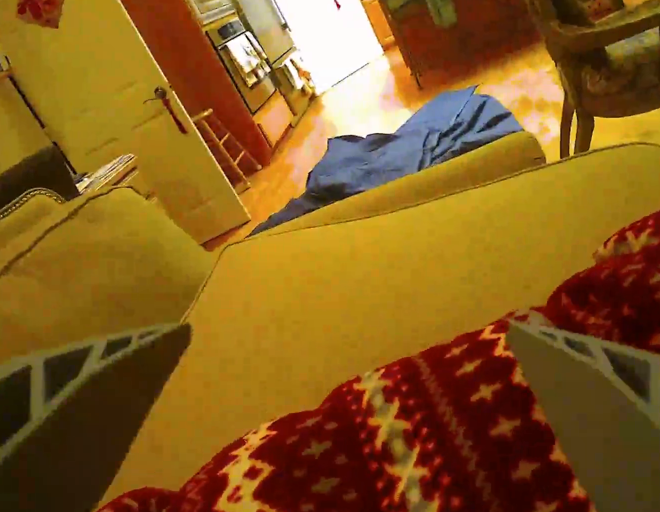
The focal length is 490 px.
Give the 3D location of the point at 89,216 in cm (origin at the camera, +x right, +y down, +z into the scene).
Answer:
(-37.2, -5.6, 73.4)

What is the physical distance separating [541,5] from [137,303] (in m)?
1.261

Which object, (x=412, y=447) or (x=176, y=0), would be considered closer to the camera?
(x=412, y=447)

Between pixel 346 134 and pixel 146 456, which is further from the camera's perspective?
pixel 346 134

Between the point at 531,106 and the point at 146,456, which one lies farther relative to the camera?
the point at 531,106

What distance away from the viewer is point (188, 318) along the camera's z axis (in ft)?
2.129

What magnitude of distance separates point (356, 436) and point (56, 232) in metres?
0.627

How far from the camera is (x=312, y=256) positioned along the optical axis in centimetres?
65.6

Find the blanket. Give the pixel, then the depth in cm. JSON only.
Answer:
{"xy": [397, 499], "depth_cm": 19.5}

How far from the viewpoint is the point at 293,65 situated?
15.079ft

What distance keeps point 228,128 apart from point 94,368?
3.677 m

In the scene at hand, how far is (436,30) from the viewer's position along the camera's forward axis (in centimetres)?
349.0

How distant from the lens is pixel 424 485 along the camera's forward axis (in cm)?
19.1

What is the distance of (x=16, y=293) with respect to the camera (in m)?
0.586

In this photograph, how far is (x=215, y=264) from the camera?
0.757m

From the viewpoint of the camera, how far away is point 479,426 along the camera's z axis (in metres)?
0.198

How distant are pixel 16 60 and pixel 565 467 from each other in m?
3.037

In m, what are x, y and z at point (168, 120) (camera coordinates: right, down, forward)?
(-0.894, -0.728, 2.595)
